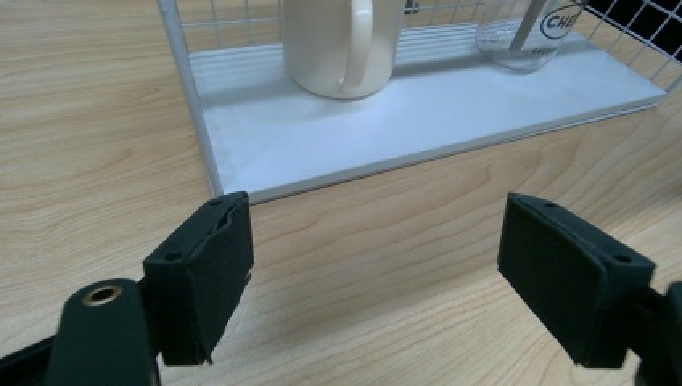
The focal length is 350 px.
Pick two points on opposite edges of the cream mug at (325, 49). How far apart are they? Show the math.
True span ≈ 7.7 cm
Edge pixels: (283, 49), (394, 49)
Span in the image = 394 − 283 = 111 px
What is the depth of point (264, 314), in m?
0.17
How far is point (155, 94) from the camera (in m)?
0.26
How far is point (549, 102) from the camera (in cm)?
28.5
